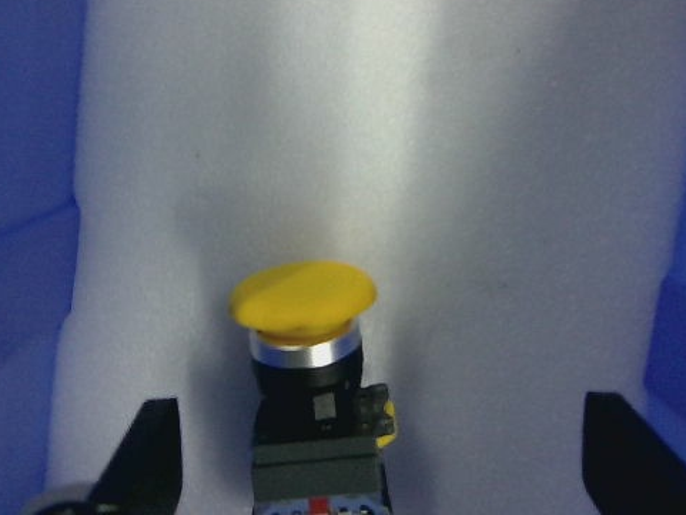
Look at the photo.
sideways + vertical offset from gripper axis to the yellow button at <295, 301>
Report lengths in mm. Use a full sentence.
To face the yellow button at <295, 301> head-on, the hand should translate 20 mm left and 23 mm up.
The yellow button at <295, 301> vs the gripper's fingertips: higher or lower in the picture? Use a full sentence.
In the picture, the yellow button at <295, 301> appears higher than the gripper's fingertips.
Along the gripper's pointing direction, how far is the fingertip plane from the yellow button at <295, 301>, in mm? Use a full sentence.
Only counting the approach direction, the yellow button at <295, 301> is forward of the fingertip plane by 13 mm.
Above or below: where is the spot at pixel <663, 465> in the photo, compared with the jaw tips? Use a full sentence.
In the photo, the spot at pixel <663, 465> is below the jaw tips.
